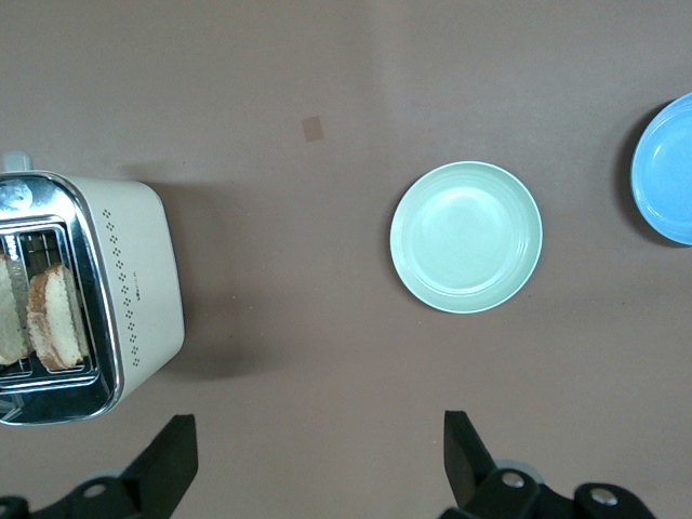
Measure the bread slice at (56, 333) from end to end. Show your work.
Real span ≈ 9.3 cm
Opposite edges: (44, 272), (64, 368)
Span in the image = √((64 − 44)² + (368 − 272)²) = 98 px
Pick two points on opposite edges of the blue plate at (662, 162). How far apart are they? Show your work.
Real span ≈ 15.6 cm
Opposite edges: (661, 110), (661, 234)
Span in the image = 234 − 110 = 124 px
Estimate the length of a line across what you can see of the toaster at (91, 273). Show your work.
Real span ≈ 24.3 cm
Opposite edges: (91, 177), (91, 416)
Span in the image = 416 − 177 = 239 px
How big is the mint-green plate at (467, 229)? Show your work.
Real span ≈ 20.0 cm
Opposite edges: (466, 161), (466, 313)
Span in the image = 313 − 161 = 152 px
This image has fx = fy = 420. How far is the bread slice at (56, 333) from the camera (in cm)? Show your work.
Distance from the camera = focal length × real span ÷ span in the image = 420 × 9.3 ÷ 98 = 39.9 cm
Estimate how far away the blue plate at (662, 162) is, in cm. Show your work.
Distance from the camera = focal length × real span ÷ span in the image = 420 × 15.6 ÷ 124 = 52.8 cm
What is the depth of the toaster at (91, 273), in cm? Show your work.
Distance from the camera = focal length × real span ÷ span in the image = 420 × 24.3 ÷ 239 = 42.7 cm
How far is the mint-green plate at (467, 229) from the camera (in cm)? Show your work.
Distance from the camera = focal length × real span ÷ span in the image = 420 × 20.0 ÷ 152 = 55.3 cm
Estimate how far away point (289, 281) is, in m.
0.580
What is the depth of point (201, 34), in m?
0.533
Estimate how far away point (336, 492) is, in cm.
62.6
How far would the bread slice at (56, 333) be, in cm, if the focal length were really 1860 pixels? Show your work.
Distance from the camera = focal length × real span ÷ span in the image = 1860 × 9.3 ÷ 98 = 176.5 cm
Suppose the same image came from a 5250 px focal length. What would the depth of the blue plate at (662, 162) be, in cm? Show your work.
Distance from the camera = focal length × real span ÷ span in the image = 5250 × 15.6 ÷ 124 = 660.5 cm
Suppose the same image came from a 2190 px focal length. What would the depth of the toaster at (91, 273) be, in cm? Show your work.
Distance from the camera = focal length × real span ÷ span in the image = 2190 × 24.3 ÷ 239 = 222.7 cm
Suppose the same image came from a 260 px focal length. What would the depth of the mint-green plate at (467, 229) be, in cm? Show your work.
Distance from the camera = focal length × real span ÷ span in the image = 260 × 20.0 ÷ 152 = 34.2 cm
